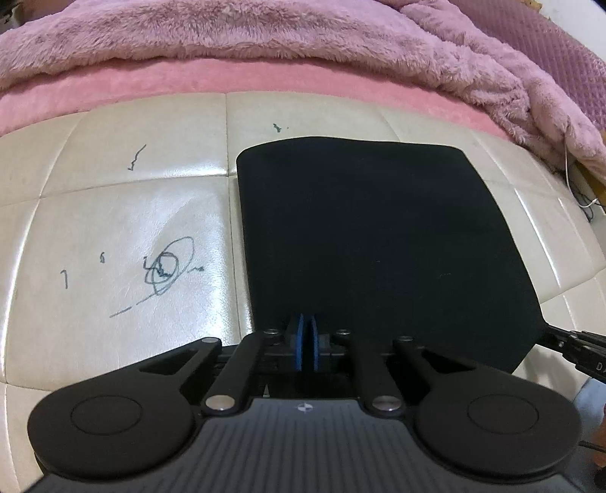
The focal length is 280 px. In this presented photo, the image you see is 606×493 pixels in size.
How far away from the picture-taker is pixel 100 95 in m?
0.262

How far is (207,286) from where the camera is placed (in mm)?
177

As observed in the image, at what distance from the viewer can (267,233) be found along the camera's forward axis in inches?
7.23

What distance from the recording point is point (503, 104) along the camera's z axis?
16.86 inches

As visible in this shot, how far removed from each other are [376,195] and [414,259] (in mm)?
58

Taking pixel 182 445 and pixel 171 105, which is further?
pixel 171 105

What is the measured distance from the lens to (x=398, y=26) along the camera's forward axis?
0.373m

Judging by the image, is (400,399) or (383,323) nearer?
(400,399)

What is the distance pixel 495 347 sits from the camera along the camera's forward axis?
16.3 cm

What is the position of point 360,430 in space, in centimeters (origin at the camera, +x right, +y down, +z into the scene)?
(1.2, 3.8, 5.0)

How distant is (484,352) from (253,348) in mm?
166

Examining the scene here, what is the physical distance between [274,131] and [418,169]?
0.146m

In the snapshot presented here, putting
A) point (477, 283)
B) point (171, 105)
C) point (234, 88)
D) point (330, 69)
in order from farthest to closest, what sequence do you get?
point (330, 69), point (234, 88), point (171, 105), point (477, 283)

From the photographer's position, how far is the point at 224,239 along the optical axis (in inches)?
7.79

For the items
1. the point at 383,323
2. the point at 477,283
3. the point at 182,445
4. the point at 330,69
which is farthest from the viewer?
the point at 330,69

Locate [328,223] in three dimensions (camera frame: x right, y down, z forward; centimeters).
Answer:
(1.7, -2.0, 19.0)

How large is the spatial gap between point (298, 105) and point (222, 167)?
139 millimetres

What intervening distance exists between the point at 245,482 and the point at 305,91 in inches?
15.31

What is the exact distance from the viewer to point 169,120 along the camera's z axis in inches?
10.03

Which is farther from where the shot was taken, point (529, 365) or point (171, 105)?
point (171, 105)

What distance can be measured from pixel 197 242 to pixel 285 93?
238 millimetres

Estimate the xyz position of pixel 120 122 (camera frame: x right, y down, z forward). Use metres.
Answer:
(-0.205, -0.146, 0.244)

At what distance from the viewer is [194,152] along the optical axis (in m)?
0.236
